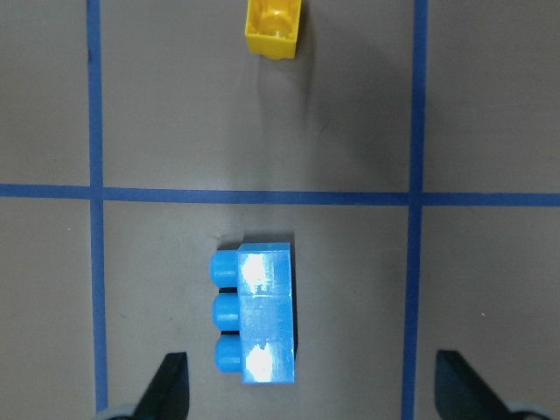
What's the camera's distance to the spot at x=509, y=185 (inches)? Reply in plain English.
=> The spot at x=509, y=185 appears at a camera distance of 11.8 inches.
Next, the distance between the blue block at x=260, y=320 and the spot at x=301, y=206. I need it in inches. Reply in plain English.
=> The distance of the blue block at x=260, y=320 from the spot at x=301, y=206 is about 3.5 inches.
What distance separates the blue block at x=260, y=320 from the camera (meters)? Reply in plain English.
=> The depth of the blue block at x=260, y=320 is 0.278 meters.
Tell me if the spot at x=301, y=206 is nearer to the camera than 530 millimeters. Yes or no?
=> Yes.
